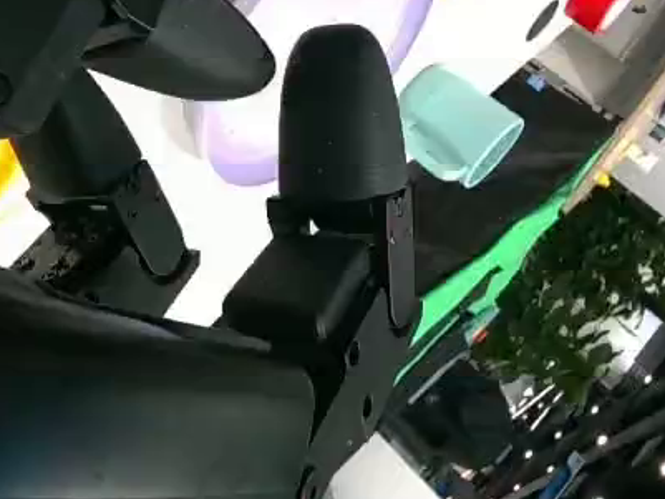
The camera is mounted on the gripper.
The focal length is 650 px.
Roughly how far is point (x=604, y=232) from point (x=624, y=289) in the actual scene (feet)? Roughly is fine.
1 ft
what is distance of point (x=554, y=420) to the camera
I need it in feet. Roughly is fine.
13 ft
Which object lies further away from the lens, point (x=624, y=289) or point (x=561, y=169)?
point (x=624, y=289)
